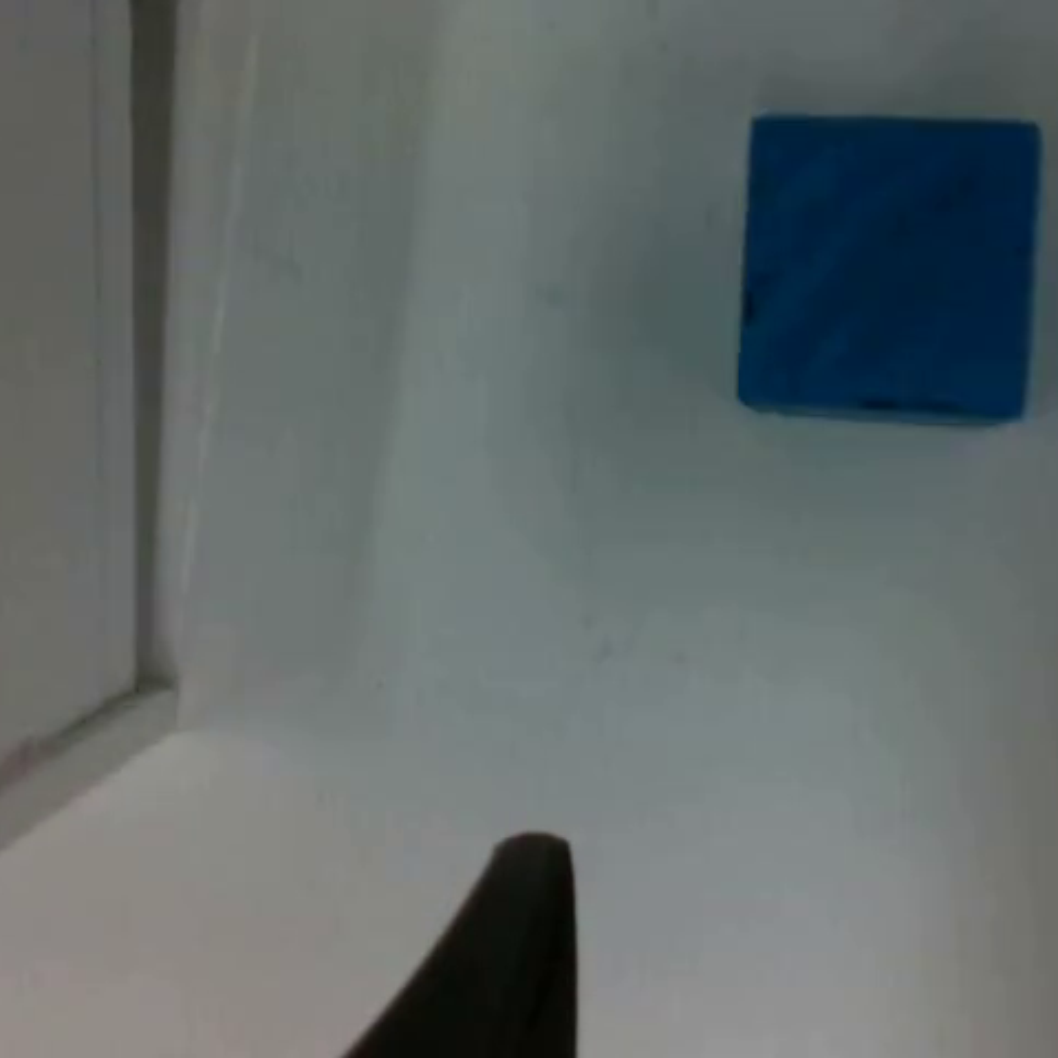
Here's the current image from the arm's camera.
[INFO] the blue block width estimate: 50 mm
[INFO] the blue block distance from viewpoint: 234 mm
